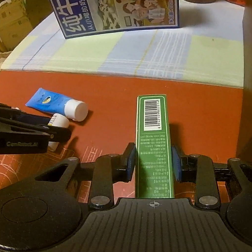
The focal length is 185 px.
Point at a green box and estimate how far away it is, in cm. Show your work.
Location: (154, 142)
Edges: (135, 146), (171, 146)
Size in the image = 171 - 135 = 36 px
Real size ~ 2.5 cm
Depth = focal length * real size / size in the image = 185 * 2.5 / 36 = 12.8 cm
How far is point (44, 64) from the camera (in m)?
0.347
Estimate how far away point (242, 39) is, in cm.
33.2
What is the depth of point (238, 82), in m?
0.264
